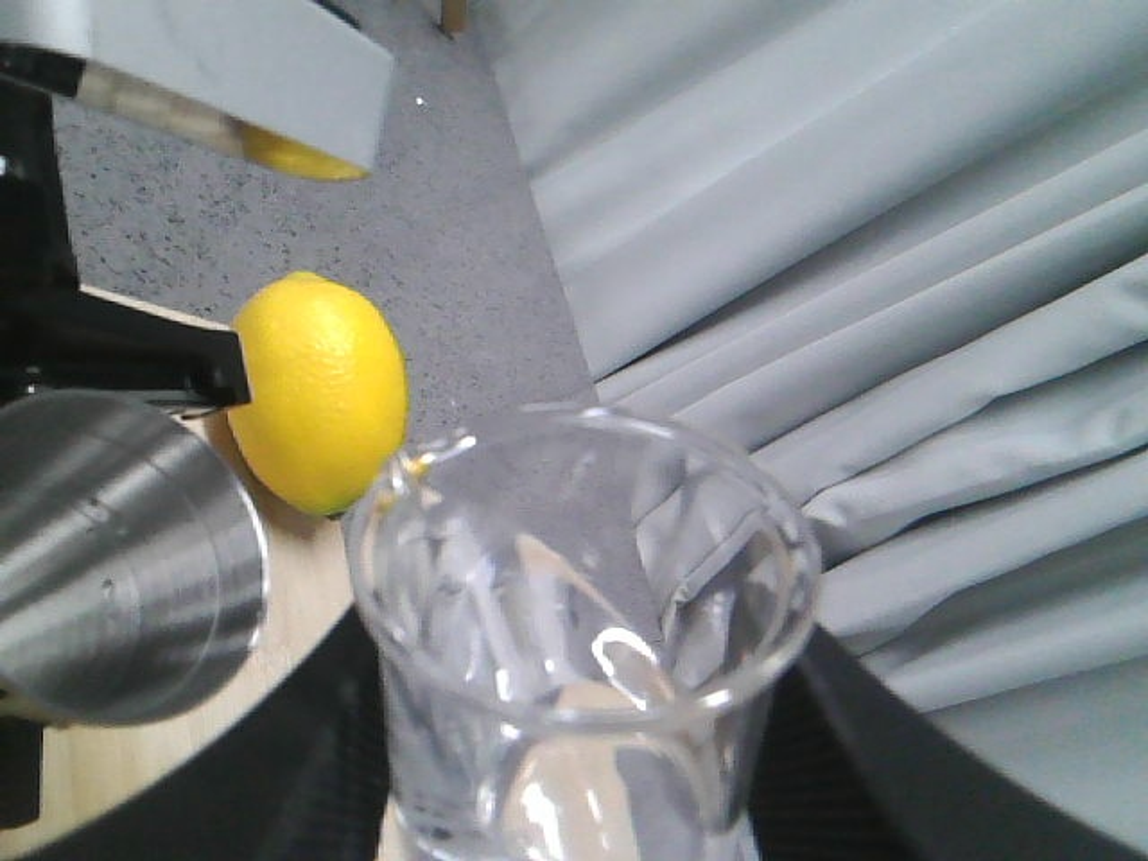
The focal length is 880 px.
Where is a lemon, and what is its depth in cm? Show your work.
Location: (316, 431)
Edges: (311, 512), (325, 279)
Size in the image = sqrt((325 - 311)^2 + (512 - 279)^2) = 233 px
Actual size ≈ 8.4 cm
Distance = focal length * actual size / size in the image = 880 * 8.4 / 233 = 31.7 cm
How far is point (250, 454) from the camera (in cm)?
30.4
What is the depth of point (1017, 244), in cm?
53.4
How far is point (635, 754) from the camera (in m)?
0.09
